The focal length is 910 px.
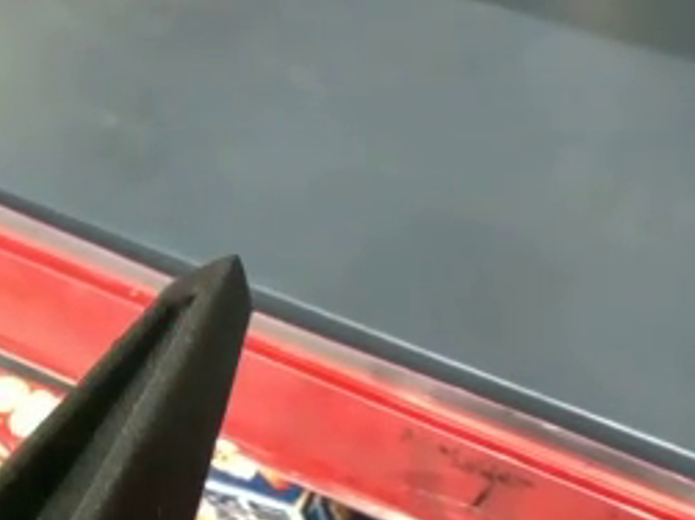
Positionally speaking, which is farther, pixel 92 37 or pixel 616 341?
pixel 92 37

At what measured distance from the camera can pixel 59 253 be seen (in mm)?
294

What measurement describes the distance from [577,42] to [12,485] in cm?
26.7

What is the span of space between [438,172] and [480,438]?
0.086 metres

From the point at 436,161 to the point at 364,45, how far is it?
6.1 centimetres

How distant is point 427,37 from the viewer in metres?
0.321

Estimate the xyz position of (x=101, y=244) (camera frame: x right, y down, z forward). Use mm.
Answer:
(-69, -4, 283)

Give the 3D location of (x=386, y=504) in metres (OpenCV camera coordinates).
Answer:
(0.011, 0.070, 0.258)

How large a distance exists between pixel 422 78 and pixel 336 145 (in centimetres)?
4.0

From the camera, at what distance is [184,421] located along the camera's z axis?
0.107 metres

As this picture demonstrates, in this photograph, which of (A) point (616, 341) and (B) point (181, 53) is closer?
(A) point (616, 341)

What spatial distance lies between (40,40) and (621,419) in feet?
0.778

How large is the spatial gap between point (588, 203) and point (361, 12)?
11.7cm

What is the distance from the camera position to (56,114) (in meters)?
0.315

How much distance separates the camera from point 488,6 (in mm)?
329

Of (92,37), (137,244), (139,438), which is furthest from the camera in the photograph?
(92,37)

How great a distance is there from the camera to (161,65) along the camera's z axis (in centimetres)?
32.5

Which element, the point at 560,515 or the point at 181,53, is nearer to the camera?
the point at 560,515

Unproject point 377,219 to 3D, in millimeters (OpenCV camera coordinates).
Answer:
(10, -12, 272)

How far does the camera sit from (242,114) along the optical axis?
30.6 cm

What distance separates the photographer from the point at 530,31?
0.318m

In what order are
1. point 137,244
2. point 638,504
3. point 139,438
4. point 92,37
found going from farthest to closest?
point 92,37, point 137,244, point 638,504, point 139,438

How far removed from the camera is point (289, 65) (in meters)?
0.319
